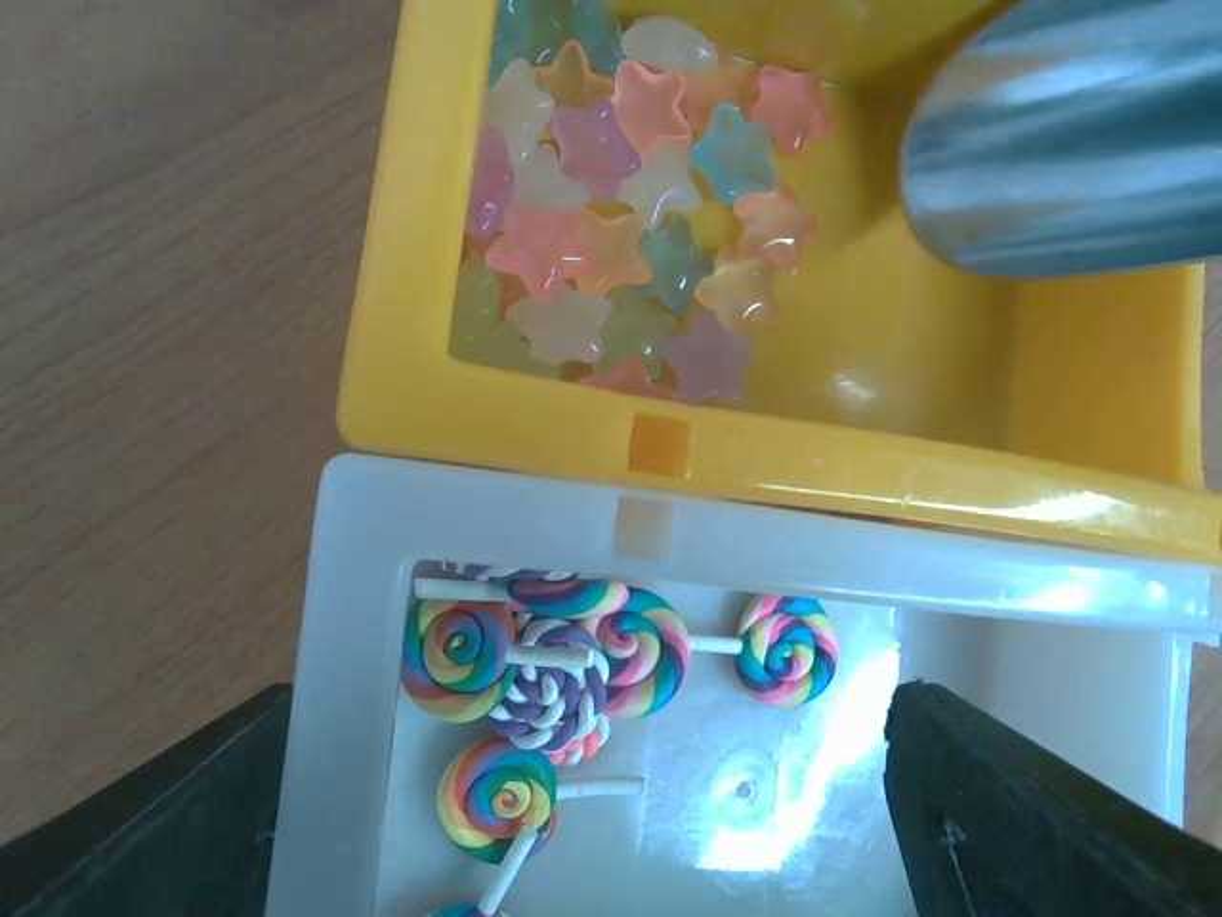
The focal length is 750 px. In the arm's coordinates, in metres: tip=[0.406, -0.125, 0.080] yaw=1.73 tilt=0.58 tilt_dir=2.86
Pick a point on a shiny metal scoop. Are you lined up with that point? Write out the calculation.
Shiny metal scoop: at (1062, 144)
Where the gripper would land: (543, 665)
Offset right in the image ≈ 0.091 m
Offset up in the image ≈ 0.097 m
Image right, in the arm's axes = (cos(yaw), sin(yaw)) = (cos(1.73), sin(1.73)) = (-0.159, 0.987)
Image up, in the arm's axes = (-sin(yaw), cos(yaw)) = (-0.987, -0.159)
Move = offset right × image right + offset up × image up = 0.091 × (-0.159, 0.987) + 0.097 × (-0.987, -0.159) = (-0.110, 0.074) m
Goal = tip + move = (0.406, -0.125) + (-0.110, 0.074) = (0.296, -0.051) m
Length of the move = √((-0.110)² + 0.074²) = 0.133 m
Lined up (within 0.02 m)? 0.133 ≥ 0.02, so no
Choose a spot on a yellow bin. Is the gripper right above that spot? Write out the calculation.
Yellow bin: at (923, 392)
Where the gripper would land: (543, 665)
Offset right in the image ≈ 0.100 m
Offset up in the image ≈ 0.059 m
Image right, in the arm's axes = (cos(yaw), sin(yaw)) = (cos(1.73), sin(1.73)) = (-0.159, 0.987)
Image up, in the arm's axes = (-sin(yaw), cos(yaw)) = (-0.987, -0.159)
Move = offset right × image right + offset up × image up = 0.100 × (-0.159, 0.987) + 0.059 × (-0.987, -0.159) = (-0.074, 0.089) m
Goal = tip + move = (0.406, -0.125) + (-0.074, 0.089) = (0.332, -0.036) m
Length of the move = √((-0.074)² + 0.089²) = 0.116 m
Lined up (within 0.02 m)? 0.116 ≥ 0.02, so no
